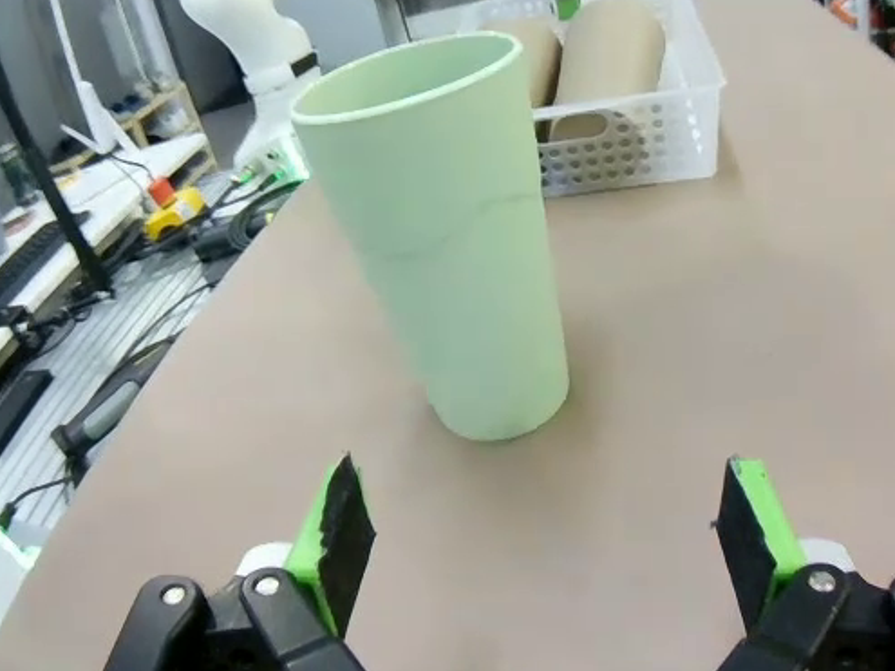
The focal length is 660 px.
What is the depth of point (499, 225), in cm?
22.5
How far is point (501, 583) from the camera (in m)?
0.225
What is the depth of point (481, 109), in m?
0.200
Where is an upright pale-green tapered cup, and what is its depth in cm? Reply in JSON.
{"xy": [449, 237], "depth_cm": 21.8}
